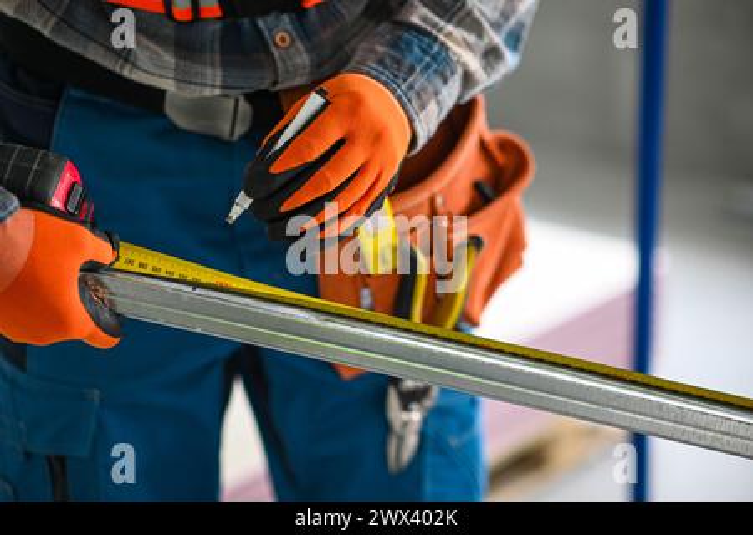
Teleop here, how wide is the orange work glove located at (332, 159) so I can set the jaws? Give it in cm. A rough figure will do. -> 11 cm, roughly.
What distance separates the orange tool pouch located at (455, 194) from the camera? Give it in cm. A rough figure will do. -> Roughly 181 cm from the viewpoint.
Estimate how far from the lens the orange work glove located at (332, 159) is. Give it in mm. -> The depth is 1549 mm.
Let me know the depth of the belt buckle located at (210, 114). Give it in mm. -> Close to 1670 mm.
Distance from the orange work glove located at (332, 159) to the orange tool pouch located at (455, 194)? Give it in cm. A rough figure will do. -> Close to 28 cm.
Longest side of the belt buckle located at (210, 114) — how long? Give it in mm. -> That's around 79 mm.
